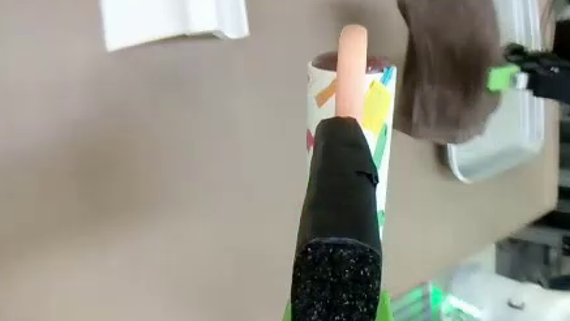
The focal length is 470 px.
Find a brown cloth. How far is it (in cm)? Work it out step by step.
Position in the image: (445, 106)
Opposite edges: (405, 65), (490, 68)
Size in pixels = sqrt((490 - 405)^2 + (68 - 65)^2) = 85 px
Actual size ≈ 8.3 cm
Distance = focal length * actual size / size in pixels = 470 * 8.3 / 85 = 45.9 cm
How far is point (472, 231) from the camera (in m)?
0.757
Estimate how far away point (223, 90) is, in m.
0.437
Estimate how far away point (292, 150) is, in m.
0.501
